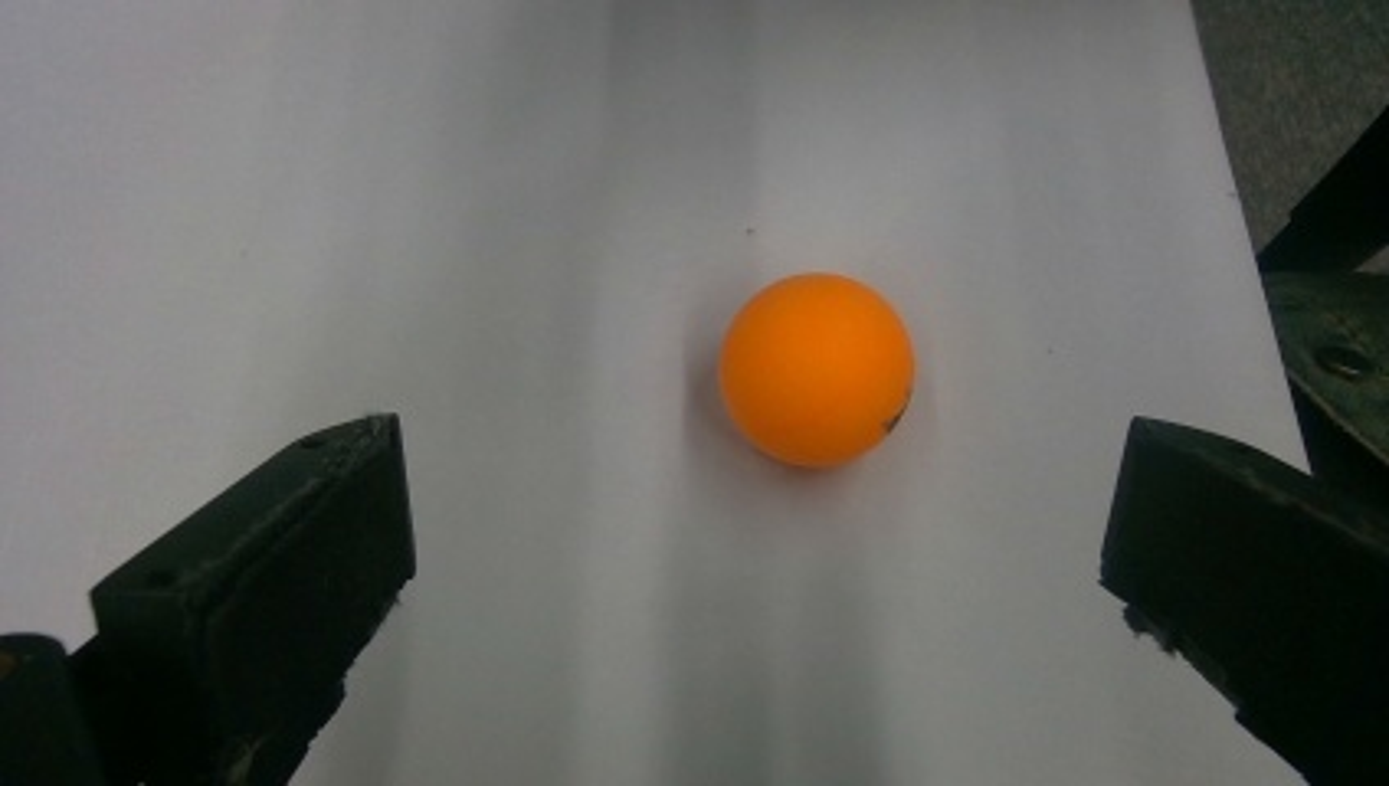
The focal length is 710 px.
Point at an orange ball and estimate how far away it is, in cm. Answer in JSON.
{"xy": [817, 365], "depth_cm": 13.5}
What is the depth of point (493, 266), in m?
0.18
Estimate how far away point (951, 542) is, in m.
0.16
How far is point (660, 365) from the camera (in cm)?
17.2
